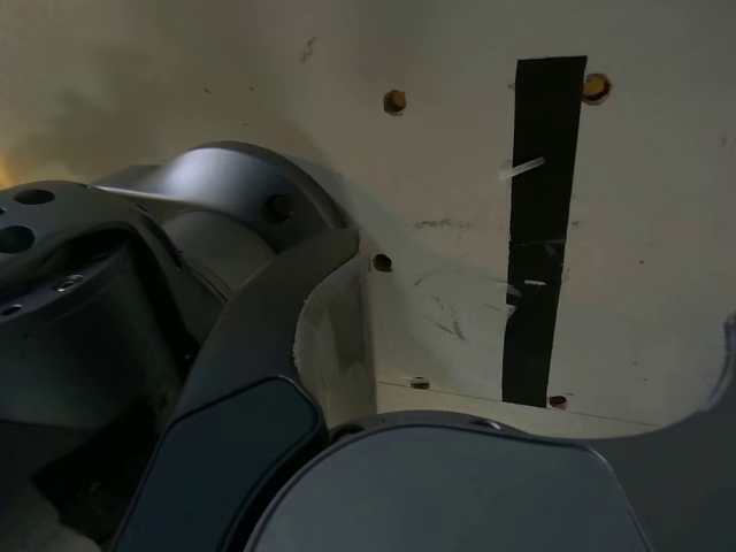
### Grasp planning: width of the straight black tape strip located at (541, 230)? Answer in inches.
It's about 0.8 inches across.

